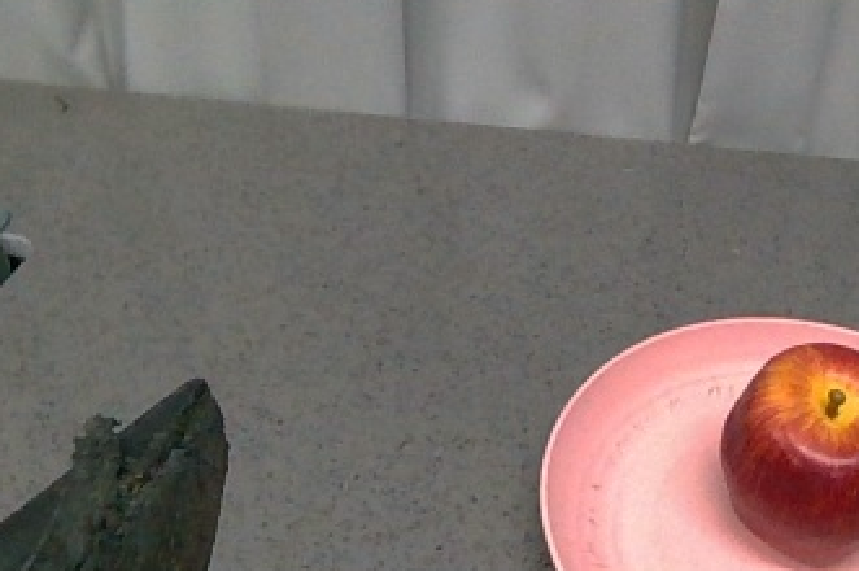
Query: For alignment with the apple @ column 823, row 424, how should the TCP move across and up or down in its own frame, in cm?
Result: It's 9.6 cm to the right and 19.8 cm down.
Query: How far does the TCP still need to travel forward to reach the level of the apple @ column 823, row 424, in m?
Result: The apple @ column 823, row 424: 0.228 m.
